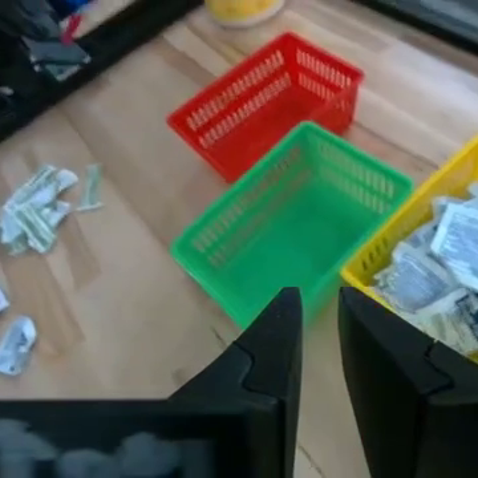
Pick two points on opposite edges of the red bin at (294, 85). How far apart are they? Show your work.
True span ≈ 16.0 cm
Edge pixels: (206, 159), (341, 61)
Span in pixels = √((341 - 206)² + (159 - 61)²) = 167 px
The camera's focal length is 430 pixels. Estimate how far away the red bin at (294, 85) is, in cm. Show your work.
Depth = focal length × true span / span in pixels = 430 × 16.0 / 167 = 41.2 cm
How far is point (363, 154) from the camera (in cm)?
31.9
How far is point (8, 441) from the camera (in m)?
0.035
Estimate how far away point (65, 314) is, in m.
0.383
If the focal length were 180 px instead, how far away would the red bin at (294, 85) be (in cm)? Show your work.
Depth = focal length × true span / span in pixels = 180 × 16.0 / 167 = 17.2 cm
